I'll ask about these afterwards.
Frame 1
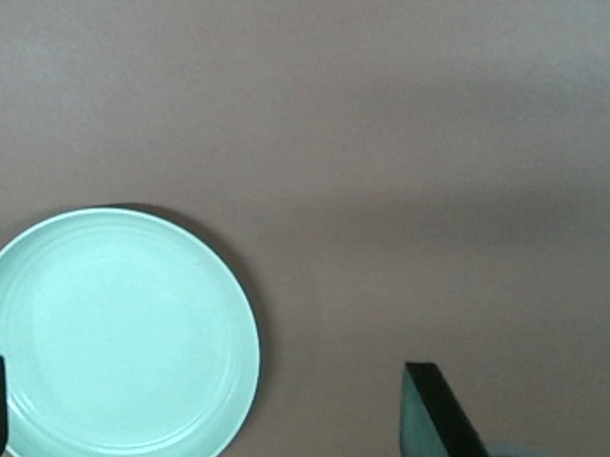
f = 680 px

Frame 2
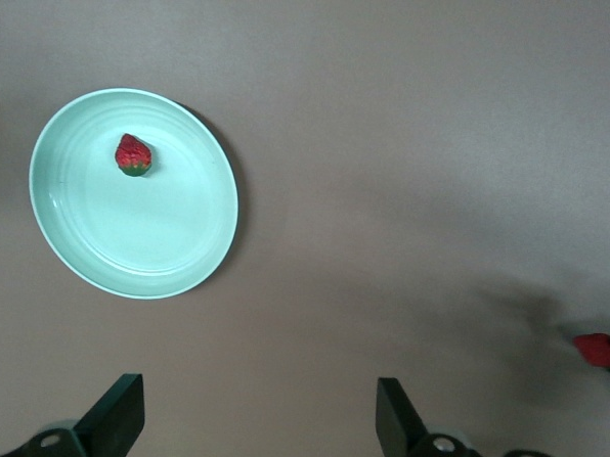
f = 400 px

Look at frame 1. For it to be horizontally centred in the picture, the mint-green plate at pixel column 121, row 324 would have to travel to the right.
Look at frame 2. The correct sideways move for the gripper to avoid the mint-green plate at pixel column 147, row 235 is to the right.
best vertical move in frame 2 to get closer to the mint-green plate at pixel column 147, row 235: up
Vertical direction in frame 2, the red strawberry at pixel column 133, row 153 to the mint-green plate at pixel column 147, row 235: down.
